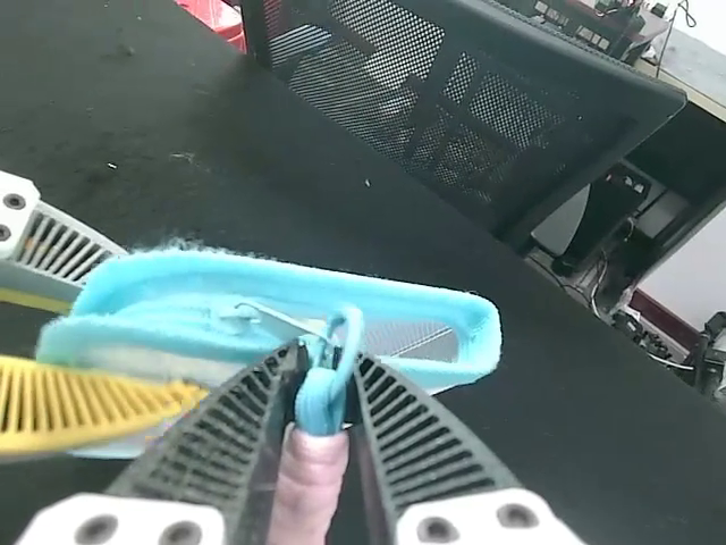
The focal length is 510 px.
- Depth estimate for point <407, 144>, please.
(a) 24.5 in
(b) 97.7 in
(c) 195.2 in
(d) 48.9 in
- a
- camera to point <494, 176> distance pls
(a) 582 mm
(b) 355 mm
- a
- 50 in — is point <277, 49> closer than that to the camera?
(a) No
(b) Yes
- b
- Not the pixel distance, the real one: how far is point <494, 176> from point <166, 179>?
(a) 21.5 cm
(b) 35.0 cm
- b
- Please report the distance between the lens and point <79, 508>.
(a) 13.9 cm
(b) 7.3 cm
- b
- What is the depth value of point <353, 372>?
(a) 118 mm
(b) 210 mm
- a
